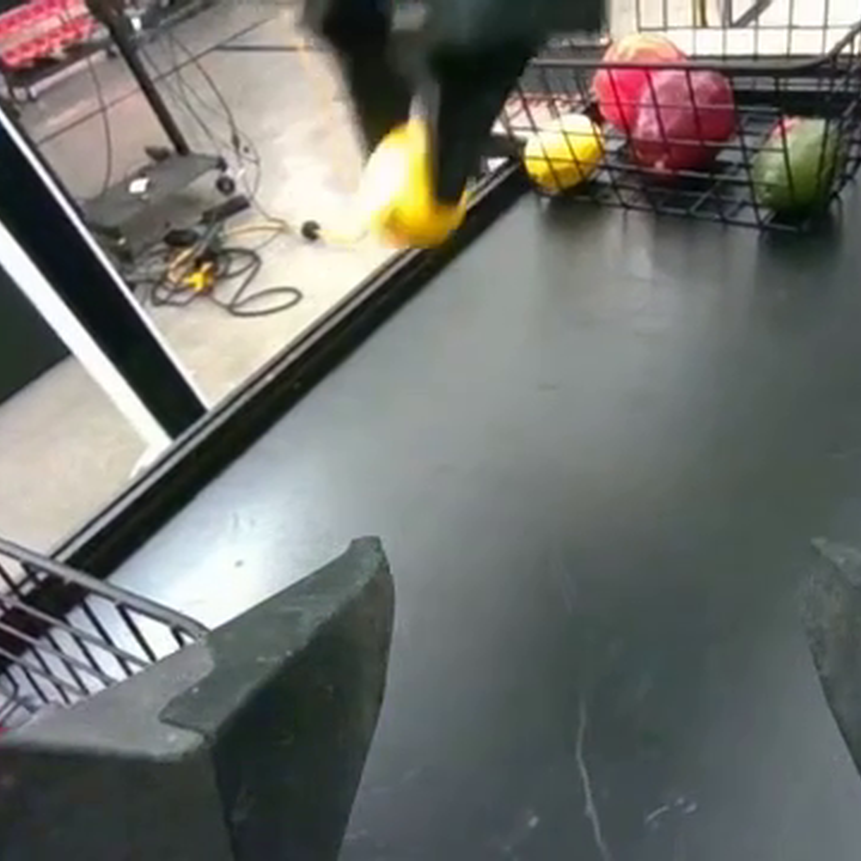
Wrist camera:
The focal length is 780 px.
Query: The yellow lemon @ [563, 147] width in mm?
Result: 66 millimeters.
Query: Checking: how far is the yellow lemon @ [563, 147] from the basket @ [749, 166] in mm?
Result: 154 millimeters.
